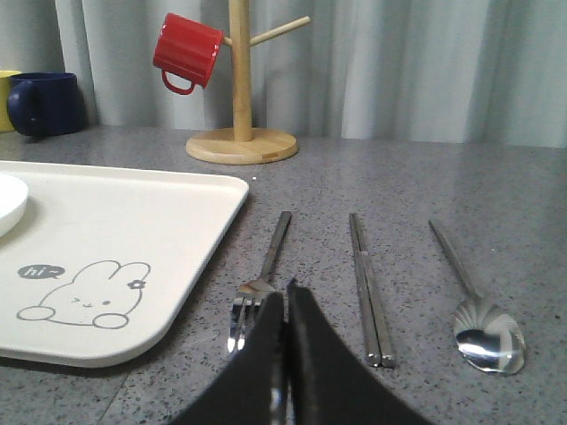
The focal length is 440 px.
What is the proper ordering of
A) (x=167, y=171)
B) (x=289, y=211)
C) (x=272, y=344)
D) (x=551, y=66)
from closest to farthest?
1. (x=272, y=344)
2. (x=289, y=211)
3. (x=167, y=171)
4. (x=551, y=66)

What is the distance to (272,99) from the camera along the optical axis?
65.2 cm

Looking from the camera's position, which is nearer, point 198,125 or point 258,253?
point 258,253

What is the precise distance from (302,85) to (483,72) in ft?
0.804

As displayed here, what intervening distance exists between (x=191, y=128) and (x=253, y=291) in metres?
0.477

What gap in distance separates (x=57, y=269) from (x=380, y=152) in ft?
1.372

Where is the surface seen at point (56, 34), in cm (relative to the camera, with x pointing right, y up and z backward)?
(-36.2, 28.5, -70.3)

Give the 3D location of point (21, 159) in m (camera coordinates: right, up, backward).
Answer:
(-0.313, 0.063, -0.530)

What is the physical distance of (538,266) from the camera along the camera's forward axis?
0.331m

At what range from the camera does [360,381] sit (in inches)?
2.88

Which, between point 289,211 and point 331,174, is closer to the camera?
point 289,211

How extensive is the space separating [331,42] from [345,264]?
404 mm

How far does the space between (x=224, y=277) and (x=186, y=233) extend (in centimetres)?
7.4

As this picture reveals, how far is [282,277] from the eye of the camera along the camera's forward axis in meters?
0.309

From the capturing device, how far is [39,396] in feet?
0.695

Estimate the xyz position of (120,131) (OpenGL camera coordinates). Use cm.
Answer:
(-24.6, 12.3, -66.5)

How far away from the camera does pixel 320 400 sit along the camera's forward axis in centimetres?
6.8

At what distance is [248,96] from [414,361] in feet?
1.356

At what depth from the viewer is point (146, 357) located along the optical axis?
0.775 ft

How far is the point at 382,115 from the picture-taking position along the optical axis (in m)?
0.643

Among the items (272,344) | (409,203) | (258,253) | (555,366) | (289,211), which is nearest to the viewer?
(272,344)

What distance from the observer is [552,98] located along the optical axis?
600 millimetres

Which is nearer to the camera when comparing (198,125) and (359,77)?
(359,77)
